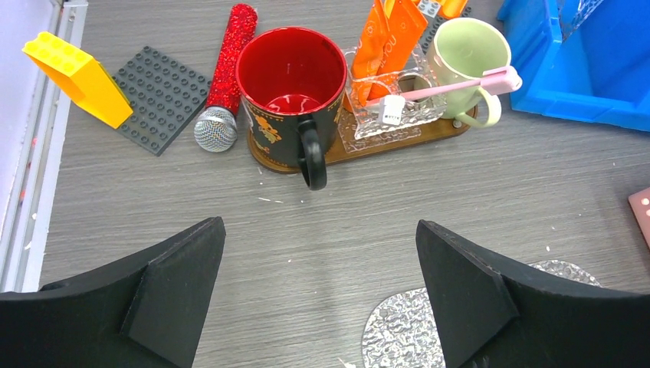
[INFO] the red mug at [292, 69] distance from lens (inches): 14.7
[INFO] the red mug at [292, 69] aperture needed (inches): 3.7
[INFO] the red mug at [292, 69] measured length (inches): 5.6
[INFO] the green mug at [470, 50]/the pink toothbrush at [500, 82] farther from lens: green mug
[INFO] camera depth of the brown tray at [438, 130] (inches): 16.7
